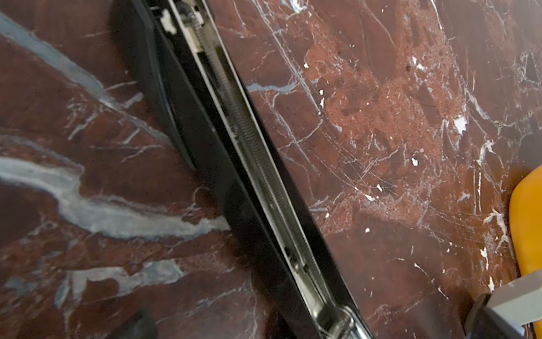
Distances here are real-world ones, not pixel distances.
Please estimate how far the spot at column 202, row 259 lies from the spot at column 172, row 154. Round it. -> About 4 cm.
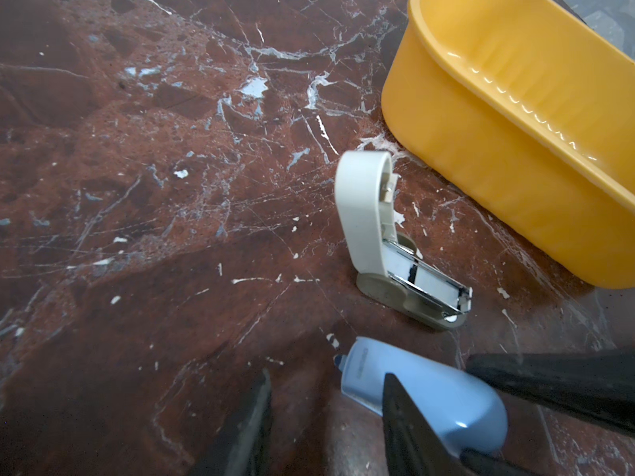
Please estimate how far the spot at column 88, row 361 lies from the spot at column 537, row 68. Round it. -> About 36 cm.
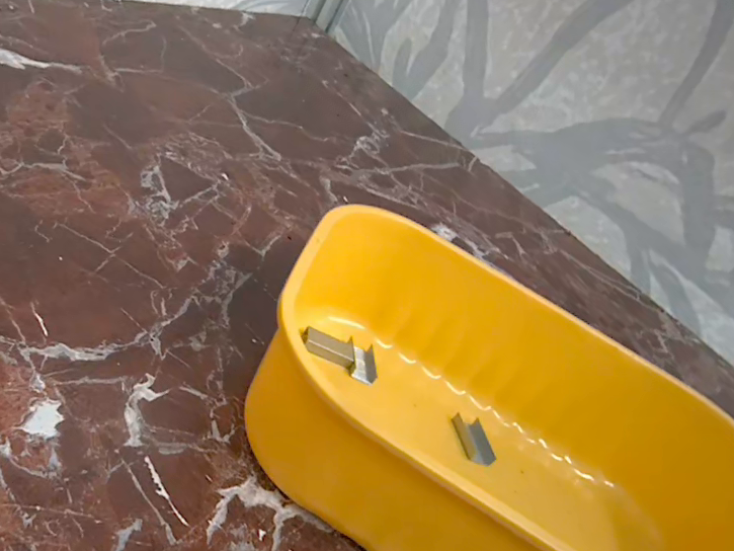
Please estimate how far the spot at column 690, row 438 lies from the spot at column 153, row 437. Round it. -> About 27 cm.
